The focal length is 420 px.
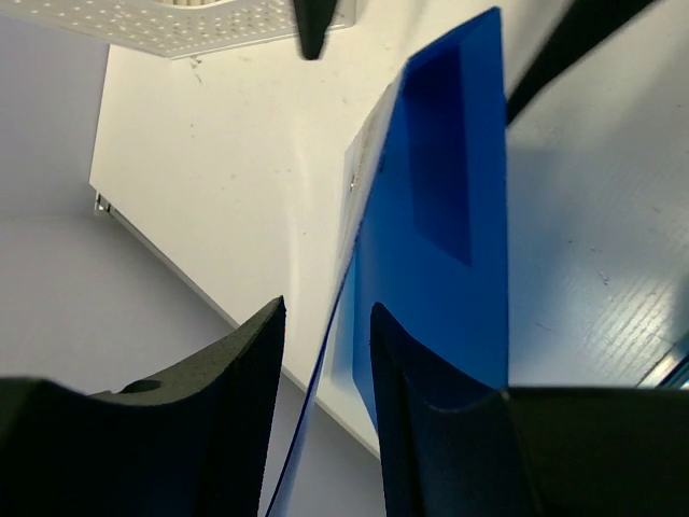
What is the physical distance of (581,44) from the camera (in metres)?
0.117

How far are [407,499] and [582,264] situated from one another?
0.276 metres

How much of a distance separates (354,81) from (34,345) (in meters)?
0.414

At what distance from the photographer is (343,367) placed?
426 mm

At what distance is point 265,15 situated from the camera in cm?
33.7

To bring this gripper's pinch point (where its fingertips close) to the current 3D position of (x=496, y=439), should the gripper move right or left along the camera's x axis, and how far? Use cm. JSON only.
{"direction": "right", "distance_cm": 1.9}

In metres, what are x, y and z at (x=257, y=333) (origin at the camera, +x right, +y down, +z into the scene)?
(-0.022, 0.019, 0.111)

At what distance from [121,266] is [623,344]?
58.8 centimetres

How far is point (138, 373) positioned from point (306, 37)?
1.317ft

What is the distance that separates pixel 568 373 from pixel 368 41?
1.016 feet

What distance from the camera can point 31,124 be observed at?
543 millimetres

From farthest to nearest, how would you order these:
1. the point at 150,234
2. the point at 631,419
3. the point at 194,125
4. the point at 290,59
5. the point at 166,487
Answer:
1. the point at 150,234
2. the point at 194,125
3. the point at 290,59
4. the point at 166,487
5. the point at 631,419

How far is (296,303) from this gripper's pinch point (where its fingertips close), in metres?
0.301

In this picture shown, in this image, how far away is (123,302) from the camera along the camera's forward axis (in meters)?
0.529

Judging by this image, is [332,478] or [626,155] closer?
[626,155]

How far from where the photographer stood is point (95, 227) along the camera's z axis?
64.3 centimetres

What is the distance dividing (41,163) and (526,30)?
617 mm

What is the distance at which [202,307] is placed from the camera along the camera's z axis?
22.59 inches

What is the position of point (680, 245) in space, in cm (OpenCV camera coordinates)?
(21.4, -1.0, 26.3)

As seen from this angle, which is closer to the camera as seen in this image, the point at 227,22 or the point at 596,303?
the point at 596,303

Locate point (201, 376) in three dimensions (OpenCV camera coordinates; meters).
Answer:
(-0.028, 0.023, 0.083)

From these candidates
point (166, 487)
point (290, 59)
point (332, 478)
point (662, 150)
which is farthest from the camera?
point (332, 478)

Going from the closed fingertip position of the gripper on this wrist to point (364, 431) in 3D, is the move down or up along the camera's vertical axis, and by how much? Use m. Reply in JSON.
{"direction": "down", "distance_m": 0.154}

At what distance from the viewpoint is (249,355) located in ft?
0.315

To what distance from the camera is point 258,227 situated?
17.98 inches

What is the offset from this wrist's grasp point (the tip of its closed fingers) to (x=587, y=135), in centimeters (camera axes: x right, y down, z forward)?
(17.0, -10.2, 13.1)

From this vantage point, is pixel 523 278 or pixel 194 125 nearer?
pixel 523 278
